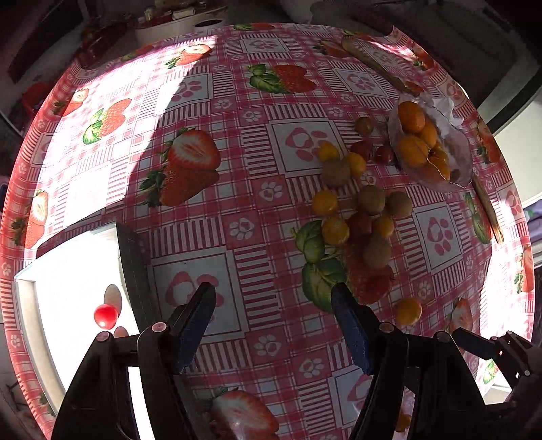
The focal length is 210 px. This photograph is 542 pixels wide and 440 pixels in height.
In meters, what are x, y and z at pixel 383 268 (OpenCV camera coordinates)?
(0.097, 0.033, 0.164)

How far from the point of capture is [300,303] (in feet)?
0.502

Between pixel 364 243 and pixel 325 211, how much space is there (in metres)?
0.042

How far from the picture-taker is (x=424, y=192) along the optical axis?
0.192 m

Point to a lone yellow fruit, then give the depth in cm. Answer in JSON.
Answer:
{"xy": [408, 311], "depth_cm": 13.9}

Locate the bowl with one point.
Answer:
[461,162]

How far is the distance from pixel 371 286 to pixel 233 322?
0.113 metres

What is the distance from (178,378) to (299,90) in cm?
32.8

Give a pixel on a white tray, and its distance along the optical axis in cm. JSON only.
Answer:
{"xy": [133, 257], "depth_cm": 13.3}

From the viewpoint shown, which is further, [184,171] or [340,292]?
[184,171]

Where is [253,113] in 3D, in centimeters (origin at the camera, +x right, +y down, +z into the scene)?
(-2.1, -12.7, 20.0)

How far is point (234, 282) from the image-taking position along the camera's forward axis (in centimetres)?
15.4

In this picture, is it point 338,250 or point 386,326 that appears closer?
point 386,326

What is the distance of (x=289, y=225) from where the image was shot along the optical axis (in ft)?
0.555

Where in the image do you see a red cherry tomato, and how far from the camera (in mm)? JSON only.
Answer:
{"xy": [105, 316], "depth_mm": 117}

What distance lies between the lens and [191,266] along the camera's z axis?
0.154m

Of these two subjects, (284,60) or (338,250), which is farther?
(284,60)

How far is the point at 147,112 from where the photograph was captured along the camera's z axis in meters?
0.197

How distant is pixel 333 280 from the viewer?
0.523ft

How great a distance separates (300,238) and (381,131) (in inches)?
6.86

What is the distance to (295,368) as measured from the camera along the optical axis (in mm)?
138
